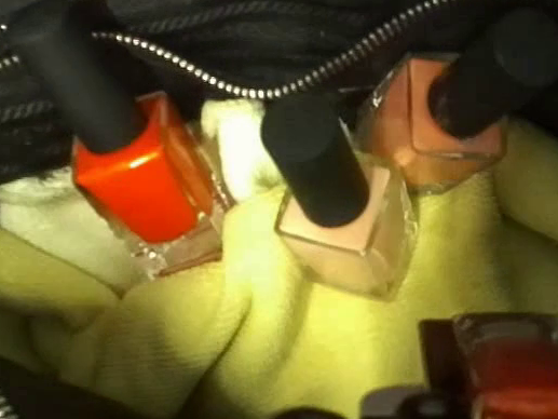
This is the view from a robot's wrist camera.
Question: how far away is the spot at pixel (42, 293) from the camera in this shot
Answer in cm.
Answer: The depth is 24 centimetres.

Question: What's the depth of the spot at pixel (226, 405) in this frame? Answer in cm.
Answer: 23 centimetres, roughly.

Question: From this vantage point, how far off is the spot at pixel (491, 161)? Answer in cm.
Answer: It's 19 centimetres away.

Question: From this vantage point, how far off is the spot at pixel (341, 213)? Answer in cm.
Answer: 18 centimetres from the camera.

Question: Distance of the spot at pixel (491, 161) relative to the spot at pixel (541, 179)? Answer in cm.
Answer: Just about 3 centimetres.

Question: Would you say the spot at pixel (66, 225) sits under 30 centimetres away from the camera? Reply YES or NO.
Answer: YES

